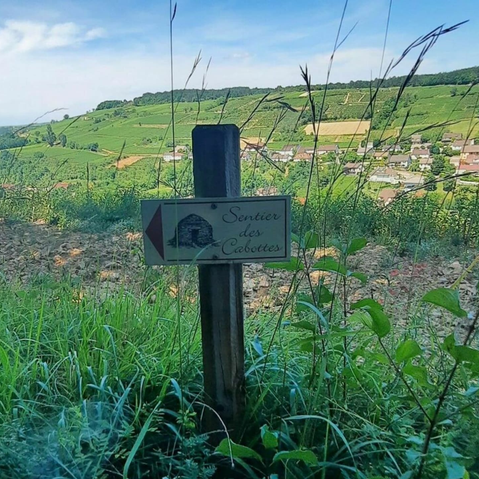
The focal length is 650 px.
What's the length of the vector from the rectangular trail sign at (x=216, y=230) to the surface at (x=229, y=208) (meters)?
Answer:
0.05 m
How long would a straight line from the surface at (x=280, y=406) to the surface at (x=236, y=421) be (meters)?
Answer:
0.13 m
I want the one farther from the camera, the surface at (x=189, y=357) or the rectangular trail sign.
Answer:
the surface at (x=189, y=357)
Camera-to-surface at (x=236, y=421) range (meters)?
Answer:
1.42 m
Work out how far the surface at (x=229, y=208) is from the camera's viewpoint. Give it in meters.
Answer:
1.30 m
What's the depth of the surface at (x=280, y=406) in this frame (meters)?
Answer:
1.49 m
